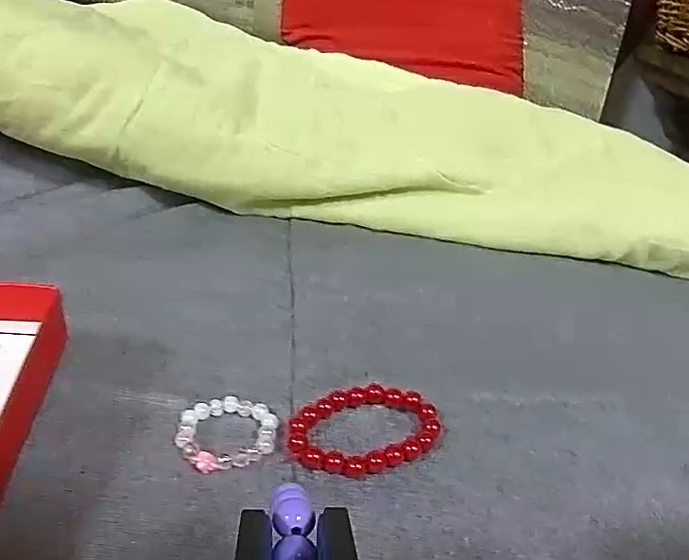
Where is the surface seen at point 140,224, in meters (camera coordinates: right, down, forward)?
(-0.143, -0.042, 0.395)

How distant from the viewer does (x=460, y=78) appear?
88.0cm

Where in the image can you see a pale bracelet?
(226,433)

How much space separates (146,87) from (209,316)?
0.199 meters

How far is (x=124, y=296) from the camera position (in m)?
0.317

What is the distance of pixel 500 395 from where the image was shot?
11.65 inches

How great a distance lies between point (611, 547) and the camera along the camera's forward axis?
8.44 inches

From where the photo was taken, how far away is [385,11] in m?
0.883

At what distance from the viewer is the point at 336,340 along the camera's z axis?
31.6 cm

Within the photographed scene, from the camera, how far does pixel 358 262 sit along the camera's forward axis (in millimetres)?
399

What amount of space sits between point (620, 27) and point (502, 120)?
611mm

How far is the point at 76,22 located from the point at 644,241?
525 mm

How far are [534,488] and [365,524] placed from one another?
84 mm

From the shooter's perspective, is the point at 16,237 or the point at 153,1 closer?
the point at 16,237

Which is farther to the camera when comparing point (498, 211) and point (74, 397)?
point (498, 211)

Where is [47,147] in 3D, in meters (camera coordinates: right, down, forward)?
(-0.226, -0.112, 0.403)

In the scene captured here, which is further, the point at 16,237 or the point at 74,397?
the point at 16,237

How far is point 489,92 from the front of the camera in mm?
597
